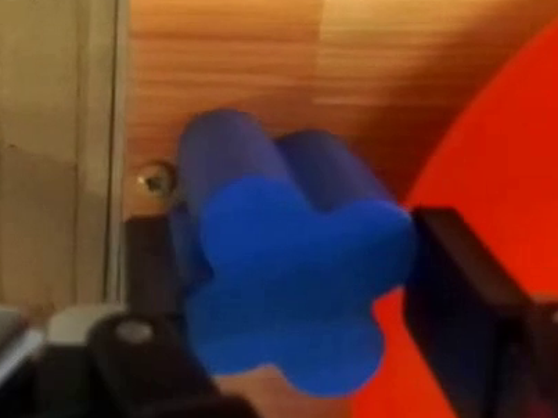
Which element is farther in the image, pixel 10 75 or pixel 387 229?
pixel 10 75

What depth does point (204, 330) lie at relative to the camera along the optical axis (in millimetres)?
168

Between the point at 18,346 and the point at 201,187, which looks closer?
the point at 18,346

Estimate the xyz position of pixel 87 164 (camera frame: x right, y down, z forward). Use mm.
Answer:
(-59, -14, 310)

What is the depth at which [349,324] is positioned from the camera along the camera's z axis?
6.78 inches

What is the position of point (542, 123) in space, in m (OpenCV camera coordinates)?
(0.052, -0.017, 0.213)

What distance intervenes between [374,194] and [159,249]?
0.04 m

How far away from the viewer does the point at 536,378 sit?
0.12 m

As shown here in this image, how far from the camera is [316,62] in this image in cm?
20.4

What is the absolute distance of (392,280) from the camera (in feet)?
0.56

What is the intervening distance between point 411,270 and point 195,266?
3.5cm

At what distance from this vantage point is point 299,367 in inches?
6.84

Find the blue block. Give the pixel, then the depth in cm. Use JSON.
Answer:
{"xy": [298, 278], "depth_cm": 16.8}

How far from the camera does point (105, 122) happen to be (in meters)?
0.31

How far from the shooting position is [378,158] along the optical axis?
21.4 cm

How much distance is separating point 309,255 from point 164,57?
0.06 meters

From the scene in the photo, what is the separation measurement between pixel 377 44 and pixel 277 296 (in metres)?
0.06

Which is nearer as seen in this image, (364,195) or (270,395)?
(364,195)
